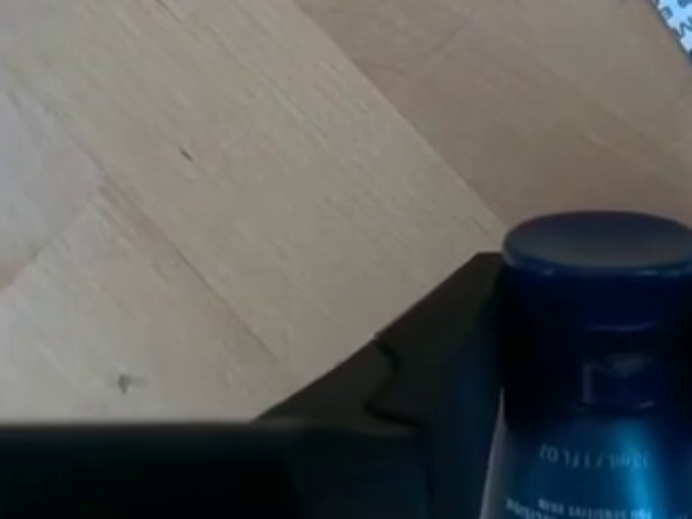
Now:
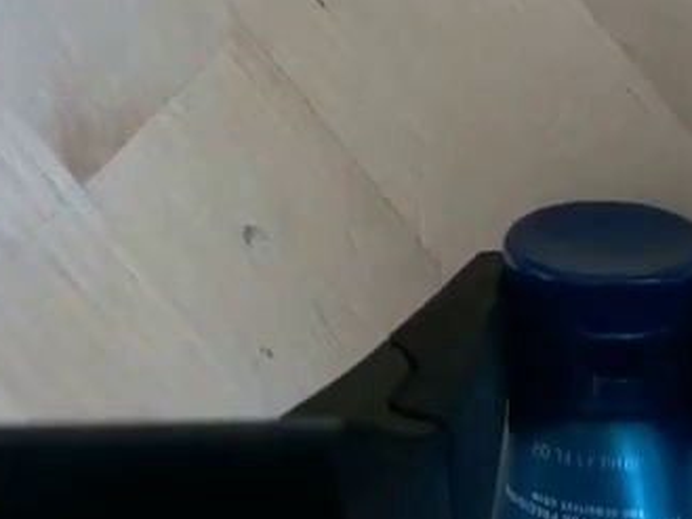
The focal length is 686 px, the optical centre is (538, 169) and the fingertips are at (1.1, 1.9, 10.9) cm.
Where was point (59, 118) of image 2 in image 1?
out of view
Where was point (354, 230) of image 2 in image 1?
[227, 370]
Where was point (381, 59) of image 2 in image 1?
[245, 204]
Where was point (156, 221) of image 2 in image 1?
[25, 375]
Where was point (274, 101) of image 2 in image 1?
[142, 249]
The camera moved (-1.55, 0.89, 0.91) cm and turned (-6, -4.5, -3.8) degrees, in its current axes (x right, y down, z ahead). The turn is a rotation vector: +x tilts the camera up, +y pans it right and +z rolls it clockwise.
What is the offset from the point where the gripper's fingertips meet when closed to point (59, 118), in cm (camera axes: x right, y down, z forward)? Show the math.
In image 1: out of view, so can't triangulate
Estimated depth: about 12.9 cm
Right of the camera = (x - centre x) * depth / focal length = (59 - 538) * 12.9 / 686 = -9.0 cm
Down from the camera = (y - centre y) * depth / focal length = (118 - 169) * 12.9 / 686 = -1.0 cm
Offset = (right, down, depth) - fingertips = (-9.0, -1.0, 12.9) - (1.1, 1.9, 10.9) = (-10.1, -2.9, 2.0) cm
Would the fingertips close on that exact spot? no
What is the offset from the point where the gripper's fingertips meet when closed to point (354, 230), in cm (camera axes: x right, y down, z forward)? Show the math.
In image 1: (227, 370)
Lens distortion: small
With the camera's turn undone = (227, 370) rotated by (6, 4.5, 3.8) degrees = (287, 271)
Shift in x = 287 - 354 = -67 px
Pixels from centre = 287 - 538 = -251 px
Depth = (focal length * move right - pixels from centre * move ahead) / shift = (686 * (-1.55) - (-251) * 0.91) / (-67) = (-1063.3 - (-228.41)) / (-67) = -834.89 / (-67) = 12.5 cm
Right of the camera = (x - centre x) * depth / focal length = (354 - 538) * 12.5 / 686 = -3.4 cm
Down from the camera = (y - centre y) * depth / focal length = (230 - 169) * 12.5 / 686 = 1.1 cm
Offset = (right, down, depth) - fingertips = (-3.4, 1.1, 12.5) - (1.1, 1.9, 10.9) = (-4.5, -0.8, 1.6) cm
Would the fingertips close on that exact spot? no
